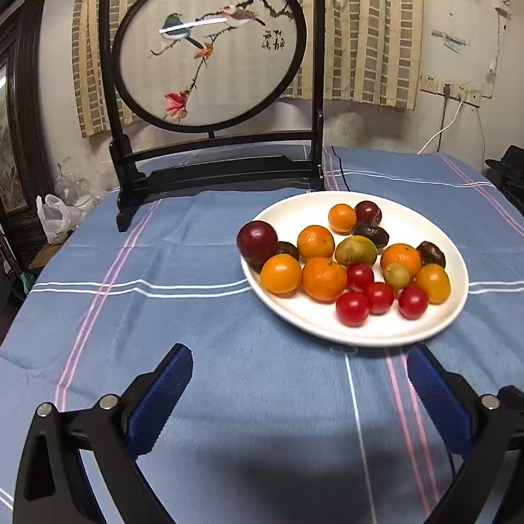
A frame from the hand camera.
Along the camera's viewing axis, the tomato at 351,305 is twenty-two centimetres out.
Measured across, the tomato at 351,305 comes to three centimetres.
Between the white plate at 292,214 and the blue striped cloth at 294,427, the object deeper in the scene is the white plate.
